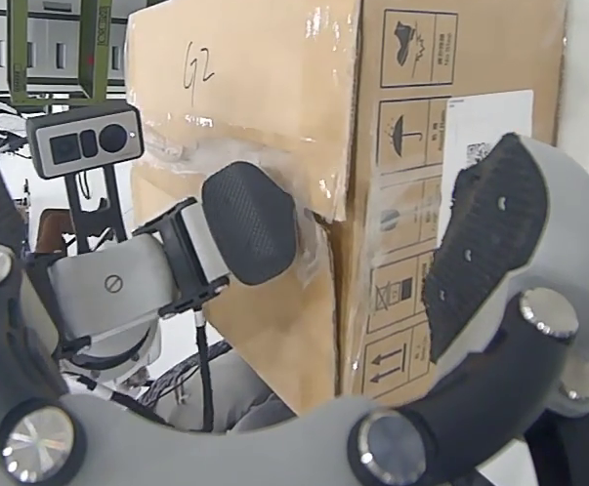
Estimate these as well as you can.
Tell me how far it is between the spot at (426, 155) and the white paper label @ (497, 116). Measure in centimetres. 5.4cm
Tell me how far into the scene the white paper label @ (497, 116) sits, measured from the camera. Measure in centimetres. 24.6cm
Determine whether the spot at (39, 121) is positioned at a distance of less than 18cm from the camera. no
